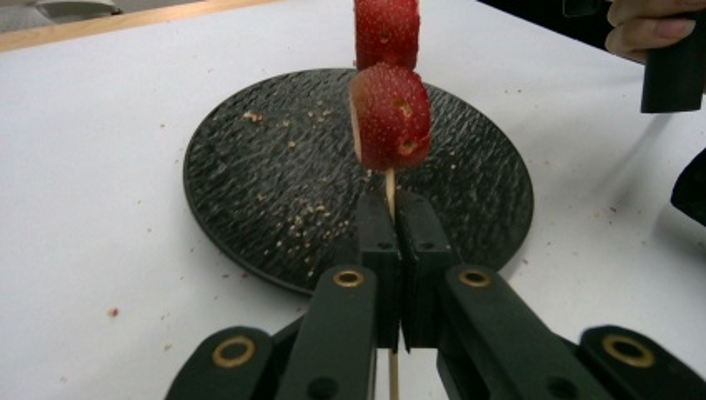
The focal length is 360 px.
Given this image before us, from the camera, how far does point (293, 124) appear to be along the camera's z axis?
256 millimetres

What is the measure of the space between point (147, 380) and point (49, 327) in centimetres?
5.3

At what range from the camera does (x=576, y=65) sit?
0.40 metres

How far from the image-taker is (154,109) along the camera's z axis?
27.1 cm

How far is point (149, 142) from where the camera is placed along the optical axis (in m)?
0.24

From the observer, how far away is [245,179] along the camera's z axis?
0.691 feet

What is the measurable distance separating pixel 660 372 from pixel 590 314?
16.1 centimetres

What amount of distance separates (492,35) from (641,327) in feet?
1.21

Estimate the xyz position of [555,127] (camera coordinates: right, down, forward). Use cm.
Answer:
(17.3, -6.2, 30.8)

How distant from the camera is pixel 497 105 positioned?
324 millimetres

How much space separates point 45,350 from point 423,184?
8.06 inches

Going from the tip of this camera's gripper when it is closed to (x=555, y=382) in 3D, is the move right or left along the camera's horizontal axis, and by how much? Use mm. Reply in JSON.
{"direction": "right", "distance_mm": 17}

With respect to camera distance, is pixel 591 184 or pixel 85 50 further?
pixel 85 50

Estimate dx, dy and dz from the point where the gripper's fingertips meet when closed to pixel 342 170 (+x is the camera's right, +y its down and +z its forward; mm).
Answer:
(-17, -26, 118)

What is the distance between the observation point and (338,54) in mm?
363

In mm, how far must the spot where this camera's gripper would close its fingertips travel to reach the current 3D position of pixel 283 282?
65

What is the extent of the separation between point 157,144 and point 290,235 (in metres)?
0.13

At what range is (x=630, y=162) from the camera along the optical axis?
0.931ft

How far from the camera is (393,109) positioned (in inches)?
3.16

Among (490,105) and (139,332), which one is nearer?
(139,332)

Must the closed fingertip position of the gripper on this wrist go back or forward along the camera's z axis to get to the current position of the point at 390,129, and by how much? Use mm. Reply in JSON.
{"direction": "back", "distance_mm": 33}

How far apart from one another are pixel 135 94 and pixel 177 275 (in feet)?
0.59

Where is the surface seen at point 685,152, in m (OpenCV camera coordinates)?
(0.278, -0.040, 0.301)

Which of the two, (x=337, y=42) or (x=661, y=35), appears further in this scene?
(x=337, y=42)

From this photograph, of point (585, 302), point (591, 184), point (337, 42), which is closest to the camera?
point (585, 302)

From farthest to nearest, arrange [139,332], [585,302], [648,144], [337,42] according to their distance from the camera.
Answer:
1. [337,42]
2. [648,144]
3. [585,302]
4. [139,332]

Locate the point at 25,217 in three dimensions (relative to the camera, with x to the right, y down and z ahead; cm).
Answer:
(-17.8, 0.9, 19.5)
